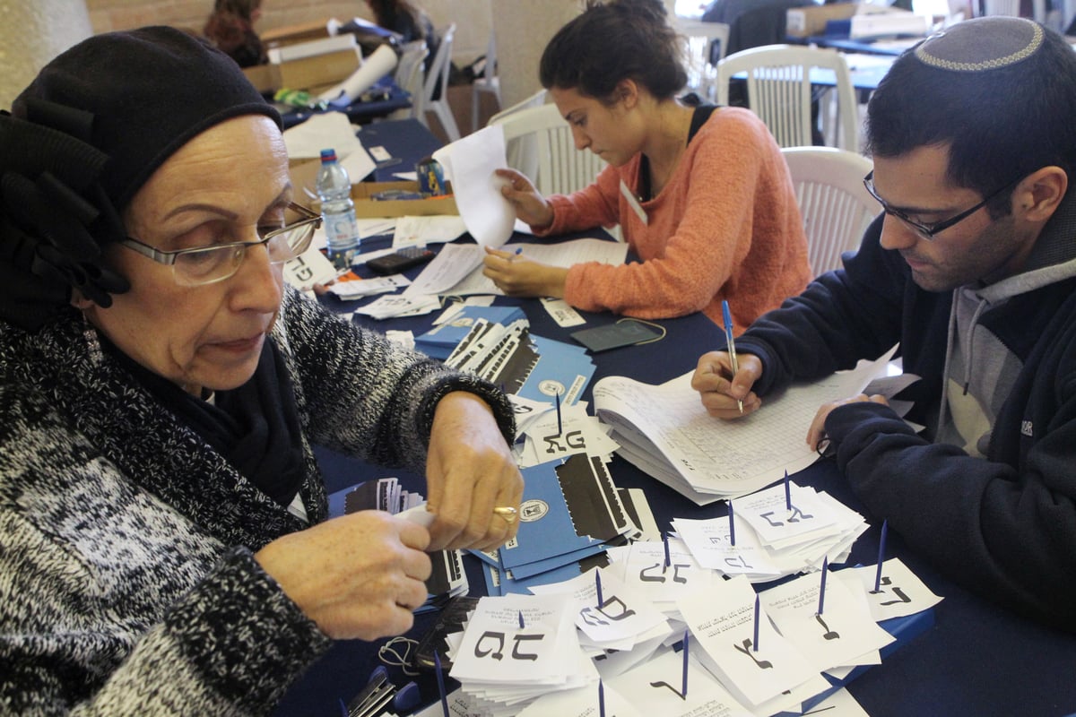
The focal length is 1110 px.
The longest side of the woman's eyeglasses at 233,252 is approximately 14 cm.
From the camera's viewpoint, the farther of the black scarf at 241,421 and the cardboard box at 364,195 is the cardboard box.
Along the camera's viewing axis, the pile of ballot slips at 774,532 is 90 cm out.
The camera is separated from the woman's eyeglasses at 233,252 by 81 cm.
